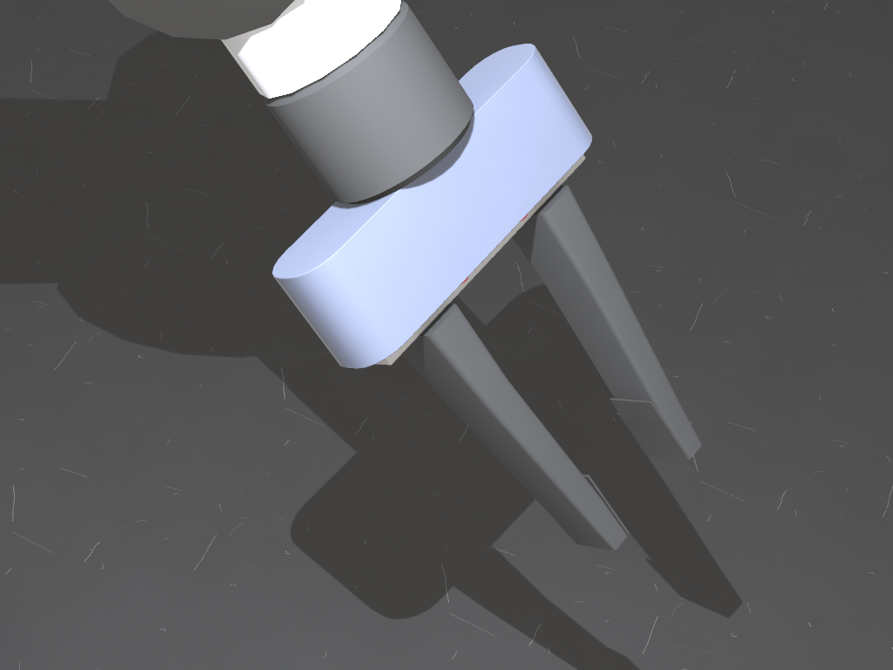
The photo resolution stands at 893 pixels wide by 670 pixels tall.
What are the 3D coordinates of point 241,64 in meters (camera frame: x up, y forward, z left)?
(0.090, 0.623, 0.068)

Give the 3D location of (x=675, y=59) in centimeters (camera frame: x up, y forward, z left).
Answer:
(17.6, 119.8, -14.7)

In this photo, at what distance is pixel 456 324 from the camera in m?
0.65

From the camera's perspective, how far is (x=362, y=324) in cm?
62.2

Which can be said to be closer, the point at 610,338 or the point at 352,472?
the point at 610,338

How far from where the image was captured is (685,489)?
94.9 centimetres

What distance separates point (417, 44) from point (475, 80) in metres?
0.06

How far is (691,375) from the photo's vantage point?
1005 mm

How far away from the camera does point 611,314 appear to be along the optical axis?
2.254 feet

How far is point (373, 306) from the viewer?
24.48 inches

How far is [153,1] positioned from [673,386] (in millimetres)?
479

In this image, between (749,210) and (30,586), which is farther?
(749,210)

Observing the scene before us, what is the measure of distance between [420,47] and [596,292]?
0.12m

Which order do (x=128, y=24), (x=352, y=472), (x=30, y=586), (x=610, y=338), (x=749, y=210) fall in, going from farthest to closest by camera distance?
1. (x=128, y=24)
2. (x=749, y=210)
3. (x=352, y=472)
4. (x=30, y=586)
5. (x=610, y=338)

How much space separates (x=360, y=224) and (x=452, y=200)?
0.121ft

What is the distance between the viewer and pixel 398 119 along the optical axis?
614 millimetres

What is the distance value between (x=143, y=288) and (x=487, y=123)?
430 millimetres

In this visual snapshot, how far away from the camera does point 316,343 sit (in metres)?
1.01

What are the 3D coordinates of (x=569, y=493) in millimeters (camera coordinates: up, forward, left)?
(-57, 678, -45)

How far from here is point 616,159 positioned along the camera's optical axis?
112.7 cm

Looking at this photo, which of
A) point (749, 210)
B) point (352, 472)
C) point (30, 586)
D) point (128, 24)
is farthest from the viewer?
point (128, 24)

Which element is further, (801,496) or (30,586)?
(801,496)

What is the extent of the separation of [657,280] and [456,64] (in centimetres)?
22.2
